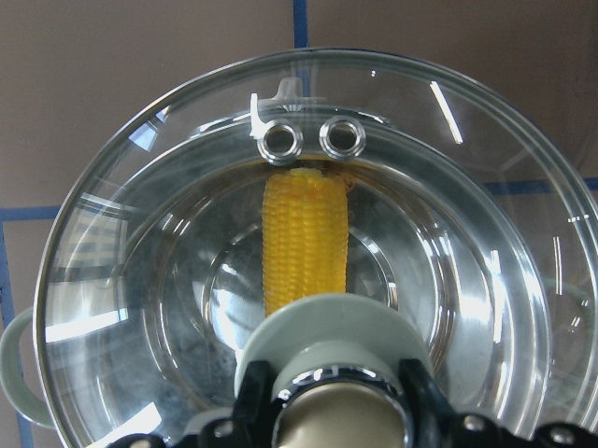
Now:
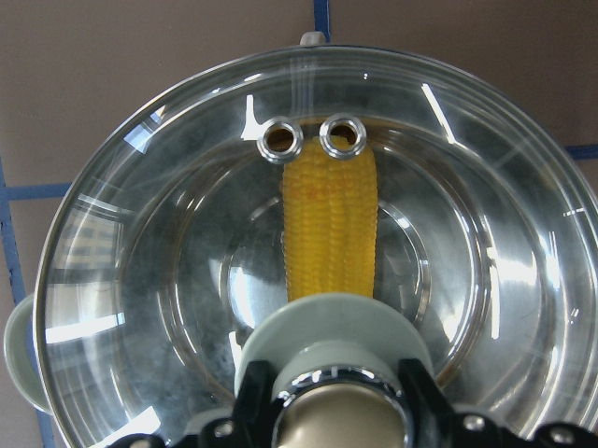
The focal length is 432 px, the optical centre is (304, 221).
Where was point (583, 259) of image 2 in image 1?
[526, 281]
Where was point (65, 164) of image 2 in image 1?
[58, 188]
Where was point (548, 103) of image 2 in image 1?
[508, 137]
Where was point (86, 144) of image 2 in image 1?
[78, 169]
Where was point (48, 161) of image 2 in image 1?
[41, 185]
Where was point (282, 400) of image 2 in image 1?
moved
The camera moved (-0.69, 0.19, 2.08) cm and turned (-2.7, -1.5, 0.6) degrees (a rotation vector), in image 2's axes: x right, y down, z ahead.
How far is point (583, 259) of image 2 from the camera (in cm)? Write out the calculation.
Same point in image 1: (526, 281)
Lens distortion: small
Without the rotation = (526, 281) rotated by (2.7, 1.5, -0.6) degrees = (540, 259)
Shift in x = 540 - 583 = -43 px
Pixels from centre = 540 - 304 = 236 px
Depth = (focal length * move right - pixels from centre * move ahead) / shift = (432 * (-0.69) - 236 * 2.08) / (-43) = (-298.08 - 490.88) / (-43) = -788.96 / (-43) = 18.3 cm
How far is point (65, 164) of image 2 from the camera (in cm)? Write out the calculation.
Same point in image 1: (58, 188)
Lens distortion: small
Without the rotation = (58, 188) rotated by (2.7, 1.5, -0.6) degrees = (71, 171)
Shift in y = 171 - 164 = 7 px, too small to triangulate
Depth by eye ≈ 30.7 cm
